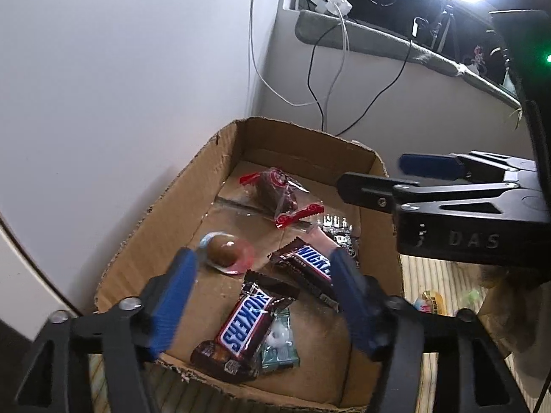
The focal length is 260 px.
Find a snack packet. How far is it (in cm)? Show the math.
Location: (271, 187)
Edges: (265, 208), (297, 181)
Size in pixels = √((297 - 265)² + (208 - 181)²) = 42 px
Physical size ≈ 4.0 cm
Depth = focal length · physical size / size in pixels = 260 · 4.0 / 42 = 24.8 cm
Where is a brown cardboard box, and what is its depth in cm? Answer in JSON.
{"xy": [335, 378], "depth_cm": 14.0}
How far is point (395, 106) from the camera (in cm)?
56.7
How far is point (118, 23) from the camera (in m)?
0.124
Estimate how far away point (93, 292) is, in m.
0.166
